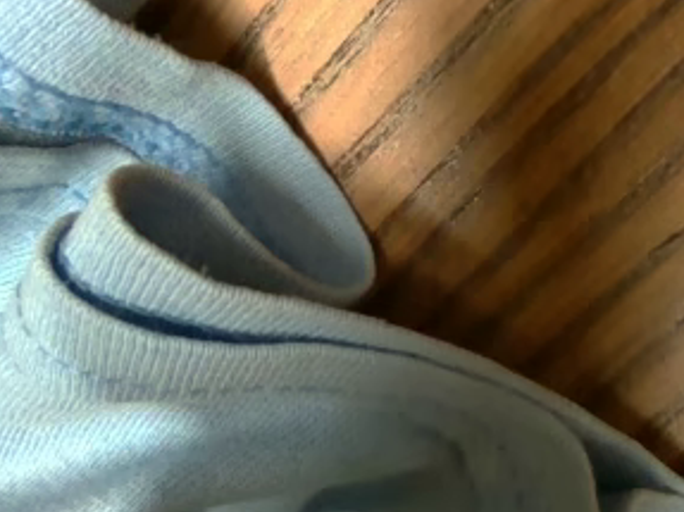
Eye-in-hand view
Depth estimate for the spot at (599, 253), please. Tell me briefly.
In this image, the depth of the spot at (599, 253) is roughly 8.4 centimeters.
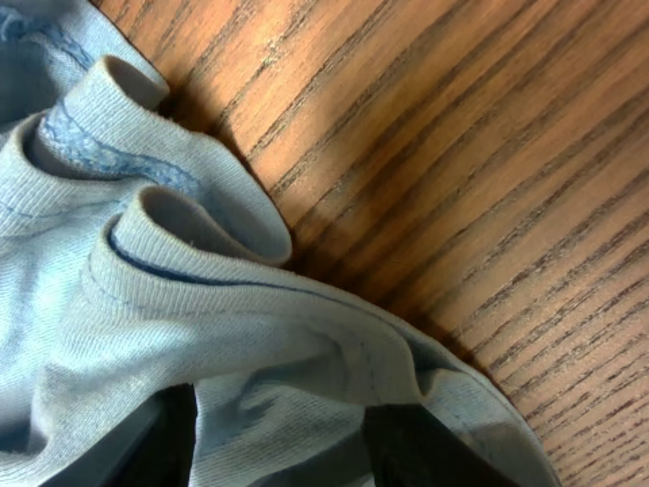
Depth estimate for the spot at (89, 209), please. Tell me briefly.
In this image, the depth of the spot at (89, 209) is roughly 8.1 centimeters.
